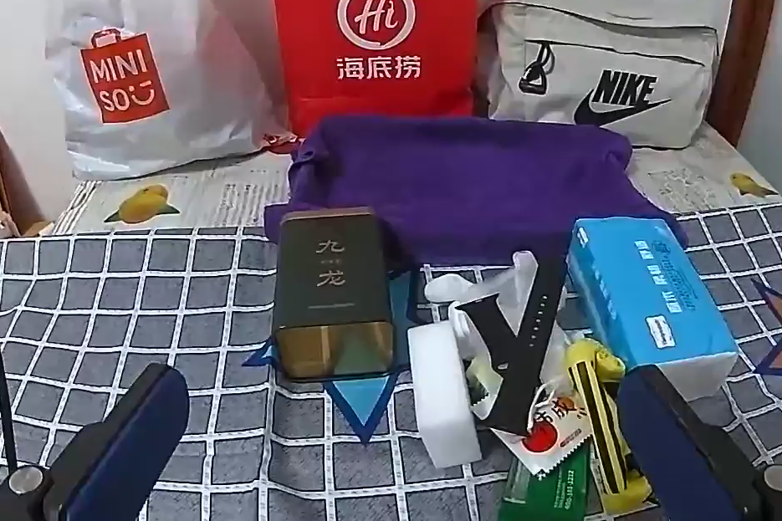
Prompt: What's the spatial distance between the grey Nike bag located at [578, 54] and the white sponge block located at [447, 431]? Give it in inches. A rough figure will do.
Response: roughly 19 inches

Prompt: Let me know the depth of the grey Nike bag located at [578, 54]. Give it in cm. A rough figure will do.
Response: roughly 57 centimeters

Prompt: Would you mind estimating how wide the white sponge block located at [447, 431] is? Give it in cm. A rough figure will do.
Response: roughly 3 centimeters

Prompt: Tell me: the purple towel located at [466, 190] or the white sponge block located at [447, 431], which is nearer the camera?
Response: the white sponge block

